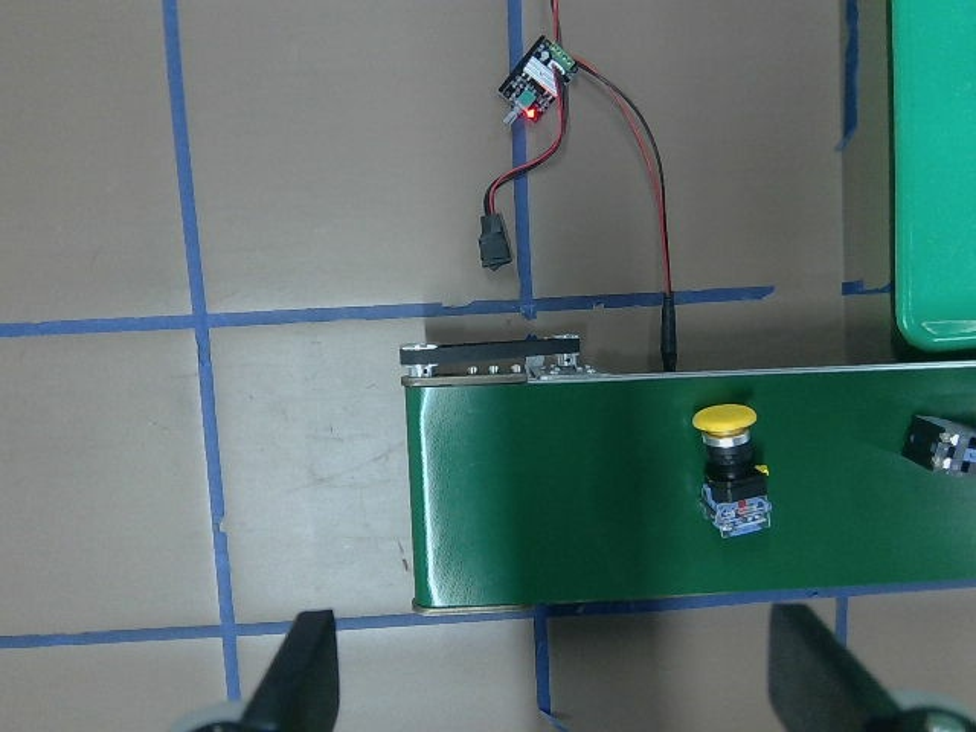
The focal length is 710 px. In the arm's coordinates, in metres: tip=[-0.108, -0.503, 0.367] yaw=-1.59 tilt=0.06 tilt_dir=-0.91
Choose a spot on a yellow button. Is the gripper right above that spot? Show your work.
Yellow button: pixel (723, 420)
Spot straight below the gripper: (492, 423)
Gap right in the image ≈ 0.146 m
Gap up in the image ≈ 0.001 m
Image right, in the arm's axes = (cos(yaw), sin(yaw)) = (cos(-1.59), sin(-1.59)) = (-0.019, -1.000)
Image up, in the arm's axes = (-sin(yaw), cos(yaw)) = (1.000, -0.019)
Move = gap right × image right + gap up × image up = 0.146 × (-0.019, -1.000) + 0.001 × (1.000, -0.019) = (-0.002, -0.146) m
New position = tip + move = (-0.108, -0.503) + (-0.002, -0.146) = (-0.110, -0.649) m
Length of the move = √((-0.002)² + (-0.146)²) = 0.146 m
Lined up (within 0.02 m)? 0.146 ≥ 0.02, so no
